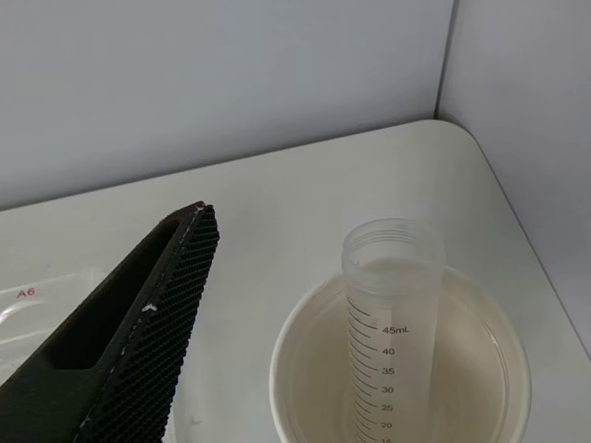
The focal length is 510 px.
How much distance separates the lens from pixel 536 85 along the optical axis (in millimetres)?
215

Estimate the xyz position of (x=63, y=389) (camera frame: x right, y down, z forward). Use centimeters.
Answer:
(-3.3, 2.4, 7.9)

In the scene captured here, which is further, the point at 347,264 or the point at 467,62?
the point at 467,62

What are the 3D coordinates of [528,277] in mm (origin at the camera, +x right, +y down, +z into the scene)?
(122, 29, 253)

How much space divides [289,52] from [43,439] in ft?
0.793

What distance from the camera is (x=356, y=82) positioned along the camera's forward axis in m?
0.306

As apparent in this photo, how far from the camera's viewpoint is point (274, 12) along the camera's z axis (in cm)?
25.8

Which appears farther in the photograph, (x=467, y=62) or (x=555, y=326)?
(x=467, y=62)

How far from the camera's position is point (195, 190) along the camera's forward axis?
1.009 feet

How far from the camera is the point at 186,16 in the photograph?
0.822ft

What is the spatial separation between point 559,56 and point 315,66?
0.135 metres

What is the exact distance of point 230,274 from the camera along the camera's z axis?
275mm

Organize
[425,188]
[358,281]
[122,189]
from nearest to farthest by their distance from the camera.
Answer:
[358,281] < [425,188] < [122,189]

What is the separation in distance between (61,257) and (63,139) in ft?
0.207

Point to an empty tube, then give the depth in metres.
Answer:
[390, 338], 0.161 metres

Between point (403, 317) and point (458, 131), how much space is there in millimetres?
185

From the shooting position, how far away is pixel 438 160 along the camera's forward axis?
0.300m

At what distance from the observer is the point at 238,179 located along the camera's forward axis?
30.9 centimetres
